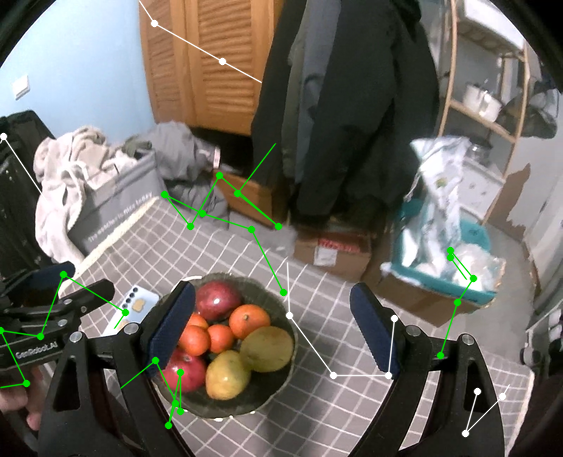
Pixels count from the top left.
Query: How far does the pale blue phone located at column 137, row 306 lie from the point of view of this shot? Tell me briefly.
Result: Roughly 344 mm from the viewpoint.
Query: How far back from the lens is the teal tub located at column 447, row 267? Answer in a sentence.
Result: I'd estimate 423 mm.
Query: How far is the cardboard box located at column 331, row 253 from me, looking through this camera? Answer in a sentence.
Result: It's 704 mm away.
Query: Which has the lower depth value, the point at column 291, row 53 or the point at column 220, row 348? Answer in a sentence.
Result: The point at column 220, row 348 is closer.
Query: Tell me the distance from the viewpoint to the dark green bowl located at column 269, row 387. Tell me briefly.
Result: Maybe 236 mm.
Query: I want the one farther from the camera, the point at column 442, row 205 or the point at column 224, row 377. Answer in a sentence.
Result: That would be the point at column 442, row 205.
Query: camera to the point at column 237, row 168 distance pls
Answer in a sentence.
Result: I'd say 966 mm.
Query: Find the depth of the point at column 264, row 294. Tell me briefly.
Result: 347 mm or so.
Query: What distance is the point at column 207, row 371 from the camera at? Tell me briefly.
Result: Around 242 mm.
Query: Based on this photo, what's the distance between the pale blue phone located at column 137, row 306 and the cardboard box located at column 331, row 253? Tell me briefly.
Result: Roughly 587 mm in a straight line.
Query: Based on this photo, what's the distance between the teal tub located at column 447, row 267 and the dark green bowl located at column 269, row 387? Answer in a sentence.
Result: I get 509 mm.
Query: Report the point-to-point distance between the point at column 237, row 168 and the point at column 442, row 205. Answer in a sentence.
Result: I'd say 831 mm.
